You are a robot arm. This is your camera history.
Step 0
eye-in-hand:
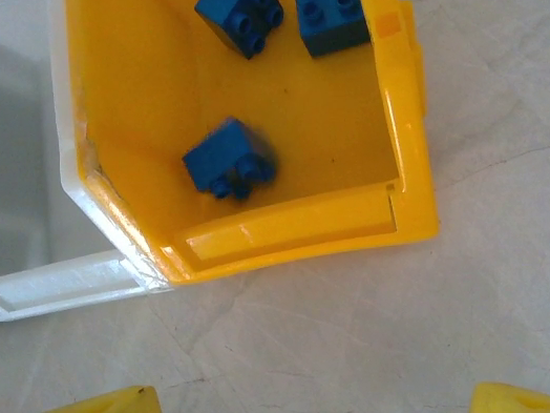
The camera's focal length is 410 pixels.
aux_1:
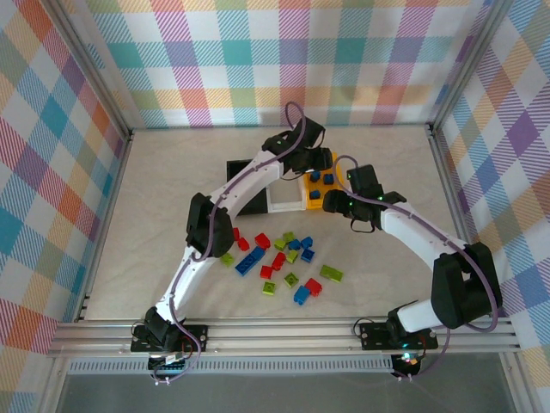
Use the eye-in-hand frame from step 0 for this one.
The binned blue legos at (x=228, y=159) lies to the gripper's left.
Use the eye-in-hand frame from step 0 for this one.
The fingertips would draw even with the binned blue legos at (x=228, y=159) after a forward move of 0.111m.
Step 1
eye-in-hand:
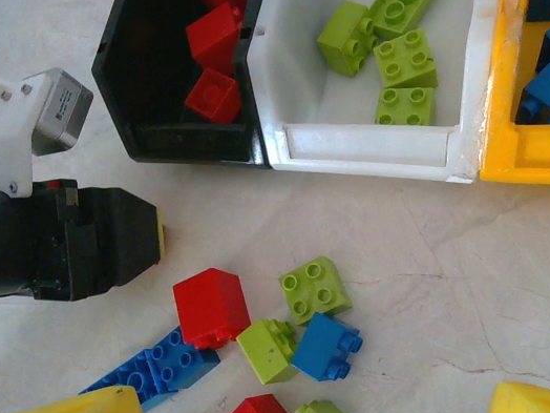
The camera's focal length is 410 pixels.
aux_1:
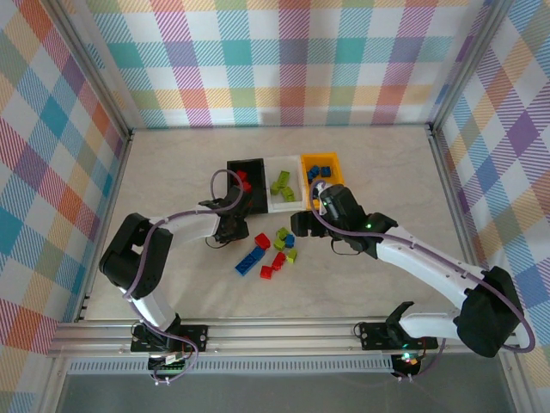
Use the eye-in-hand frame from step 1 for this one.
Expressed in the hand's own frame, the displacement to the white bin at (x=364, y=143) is 0.029m to the right, 0.025m up and 0.160m forward.
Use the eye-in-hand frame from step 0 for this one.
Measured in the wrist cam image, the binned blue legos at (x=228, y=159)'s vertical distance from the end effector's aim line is 0.029m up.
